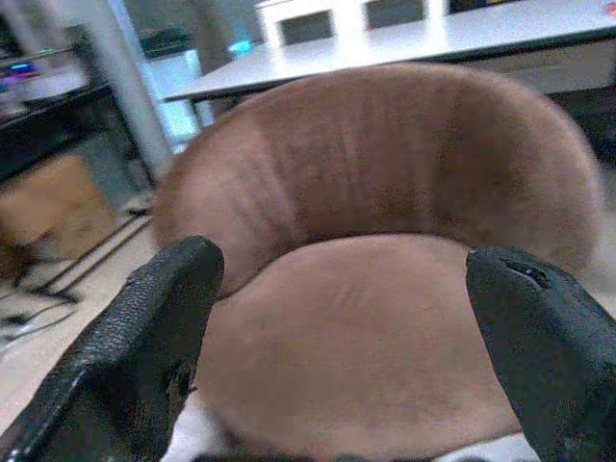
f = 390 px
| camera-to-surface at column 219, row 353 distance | 72 centimetres |
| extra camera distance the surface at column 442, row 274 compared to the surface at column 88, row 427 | 71 centimetres |
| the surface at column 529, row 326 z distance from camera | 7 centimetres |
